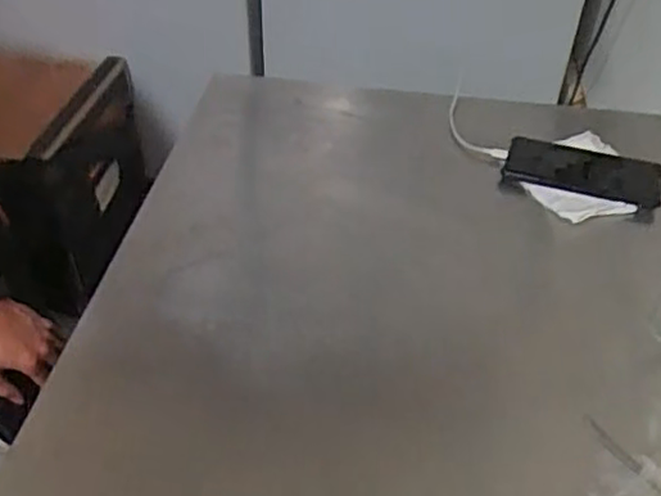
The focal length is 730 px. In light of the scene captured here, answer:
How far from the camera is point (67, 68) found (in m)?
1.848

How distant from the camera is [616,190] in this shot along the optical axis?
0.758 m

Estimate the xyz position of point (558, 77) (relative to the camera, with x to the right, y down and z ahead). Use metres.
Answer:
(0.485, -0.361, 1.554)

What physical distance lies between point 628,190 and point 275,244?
378mm

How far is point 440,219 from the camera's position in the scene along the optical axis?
76.7 centimetres

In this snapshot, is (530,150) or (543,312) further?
(530,150)

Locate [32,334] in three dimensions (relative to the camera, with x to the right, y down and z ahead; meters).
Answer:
(-0.395, 0.115, 0.980)

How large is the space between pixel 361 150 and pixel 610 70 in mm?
783

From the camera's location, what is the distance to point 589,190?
0.769m

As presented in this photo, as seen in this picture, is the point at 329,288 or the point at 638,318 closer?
the point at 638,318

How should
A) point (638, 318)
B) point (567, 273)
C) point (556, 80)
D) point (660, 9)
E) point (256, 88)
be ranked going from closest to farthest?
point (638, 318) → point (567, 273) → point (256, 88) → point (660, 9) → point (556, 80)

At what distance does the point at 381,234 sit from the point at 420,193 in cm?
6.0

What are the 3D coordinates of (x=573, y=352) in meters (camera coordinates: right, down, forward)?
(0.220, 0.095, 0.664)

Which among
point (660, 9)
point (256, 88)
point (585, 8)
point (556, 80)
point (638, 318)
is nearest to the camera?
point (638, 318)

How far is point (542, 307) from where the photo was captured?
708 millimetres

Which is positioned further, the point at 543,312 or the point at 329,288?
the point at 329,288

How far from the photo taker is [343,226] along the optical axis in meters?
0.795

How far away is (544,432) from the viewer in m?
0.615

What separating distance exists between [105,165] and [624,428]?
4.899ft

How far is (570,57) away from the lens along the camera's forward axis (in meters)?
1.465

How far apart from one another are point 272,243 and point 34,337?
38.7 centimetres

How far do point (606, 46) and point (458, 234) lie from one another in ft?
2.591

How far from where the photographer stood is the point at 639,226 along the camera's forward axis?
73.8 cm
